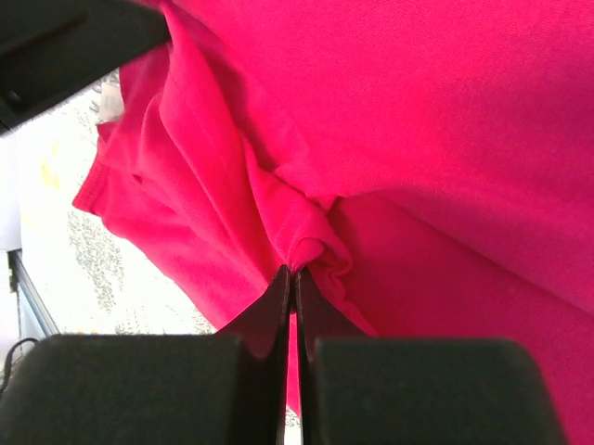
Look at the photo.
What distance is pixel x=156, y=301 from the camera at (cm)?
30 cm

What distance is pixel x=250, y=190 from the camera at (cm)?
17 cm

What distance is pixel x=438, y=25 from the camera at (cm)?
12 cm

